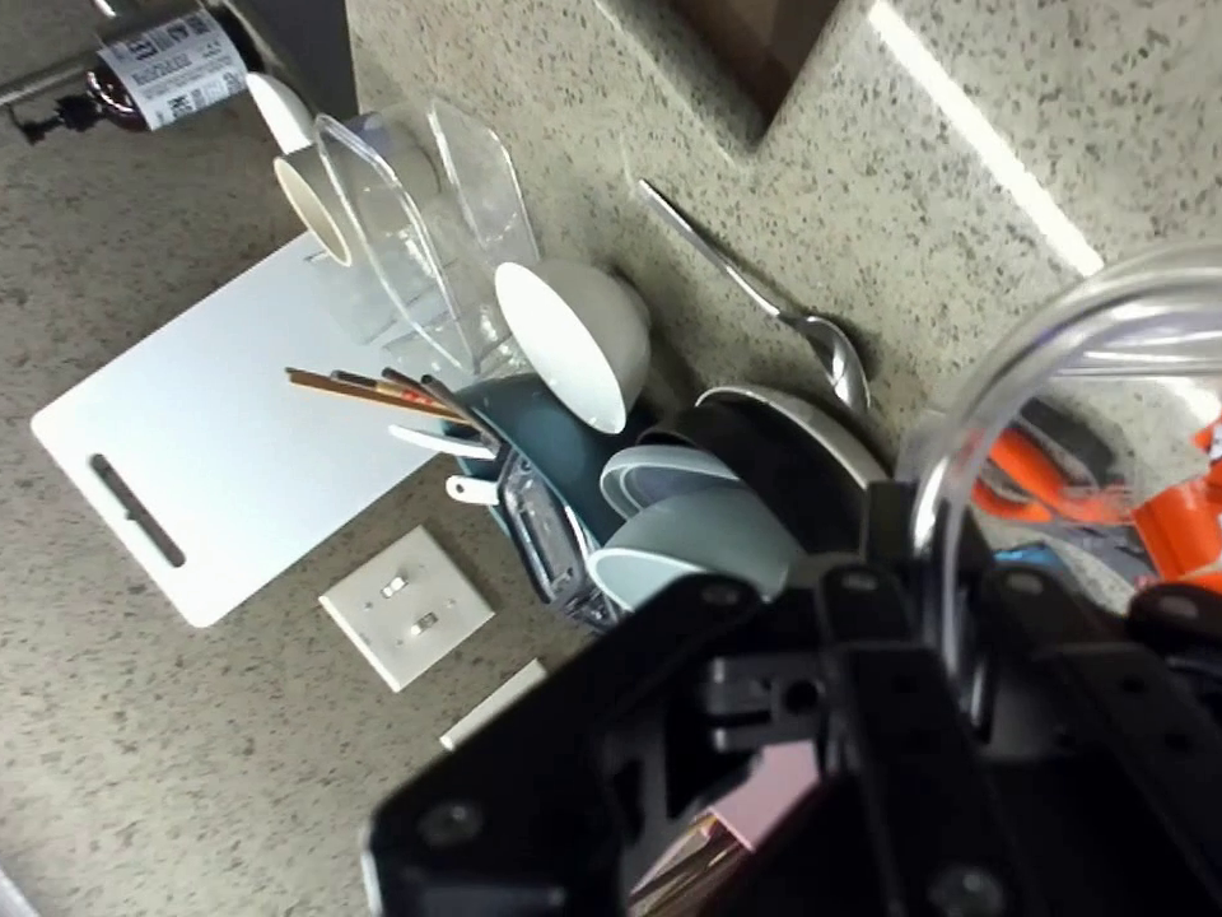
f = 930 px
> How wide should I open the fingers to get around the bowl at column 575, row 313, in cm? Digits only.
9.8
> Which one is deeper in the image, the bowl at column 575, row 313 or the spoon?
bowl
